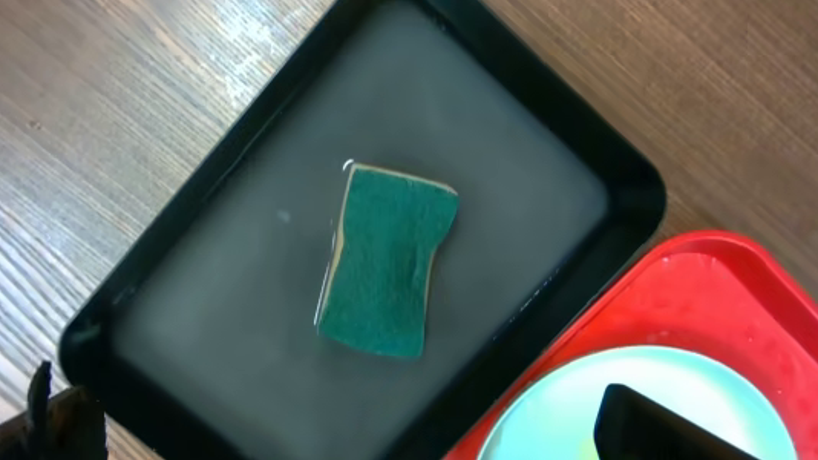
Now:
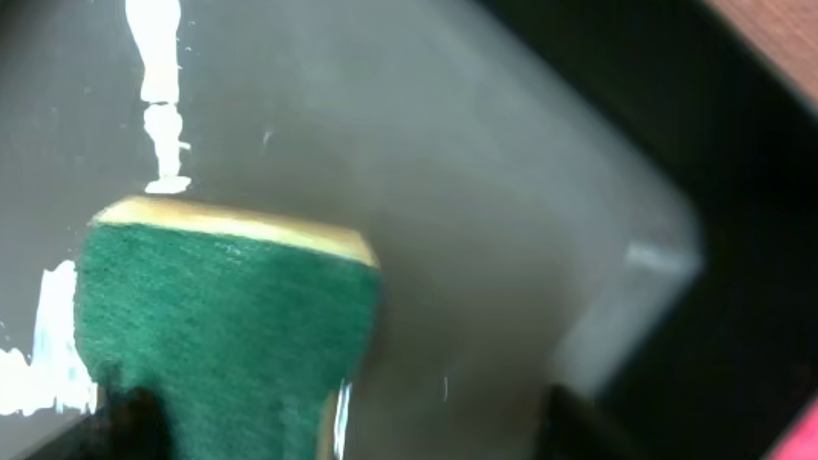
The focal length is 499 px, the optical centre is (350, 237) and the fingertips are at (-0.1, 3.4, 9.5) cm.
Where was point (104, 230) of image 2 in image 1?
[362, 170]
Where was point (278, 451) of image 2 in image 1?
[412, 267]
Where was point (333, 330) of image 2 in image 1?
[440, 216]
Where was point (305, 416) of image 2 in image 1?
[424, 254]
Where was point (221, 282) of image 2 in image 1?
[400, 194]
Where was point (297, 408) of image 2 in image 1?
[422, 250]
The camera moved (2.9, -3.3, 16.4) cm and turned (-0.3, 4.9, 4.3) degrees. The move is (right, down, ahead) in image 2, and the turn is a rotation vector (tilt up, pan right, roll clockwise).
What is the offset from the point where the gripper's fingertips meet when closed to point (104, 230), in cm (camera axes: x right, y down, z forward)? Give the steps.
Same point in image 1: (362, 170)
Lens distortion: small
Without the rotation = (362, 170) rotated by (0.3, -4.9, -4.3) degrees = (314, 168)
Parallax in x = 314 − 104 = 210 px
Pixels from centre = 314 − 350 = -36 px
Depth = (focal length × move right − pixels from centre × move ahead) ÷ parallax = (499 × 2.9 − (-36) × 16.4) ÷ 210 = (1447.1 − (-590.4)) ÷ 210 = 2037.5 ÷ 210 = 9.7 cm
Right of the camera = (x − centre x) × depth ÷ focal length = (104 − 350) × 9.7 ÷ 499 = -4.8 cm
Down from the camera = (y − centre y) × depth ÷ focal length = (230 − 237) × 9.7 ÷ 499 = -0.1 cm
From the fingertips = (right, down, depth) − fingertips = (-4.8, -0.1, 9.7) − (-0.1, 3.4, 9.5) = (-4.7, -3.5, 0.2) cm
Between the fingers? no
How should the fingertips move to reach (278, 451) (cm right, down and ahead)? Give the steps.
Same point in image 1: (412, 267)
Lens distortion: small
Without the rotation = (412, 267) rotated by (0.3, -4.9, -4.3) degrees = (371, 261)
Parallax in y = 261 − 451 = -190 px
Pixels from centre = 261 − 237 = 24 px
Depth = (focal length × move down − pixels from centre × move ahead) ÷ parallax = (499 × (-3.3) − 24 × 16.4) ÷ (-190) = (-1646.7 − 393.6) ÷ (-190) = -2040.3 ÷ (-190) = 10.7 cm
Right of the camera = (x − centre x) × depth ÷ focal length = (278 − 350) × 10.7 ÷ 499 = -1.5 cm
Down from the camera = (y − centre y) × depth ÷ focal length = (451 − 237) × 10.7 ÷ 499 = 4.6 cm
From the fingertips = (right, down, depth) − fingertips = (-1.5, 4.6, 10.7) − (-0.1, 3.4, 9.5) = (-1.4, 1.2, 1.2) cm
Between the fingers? maybe
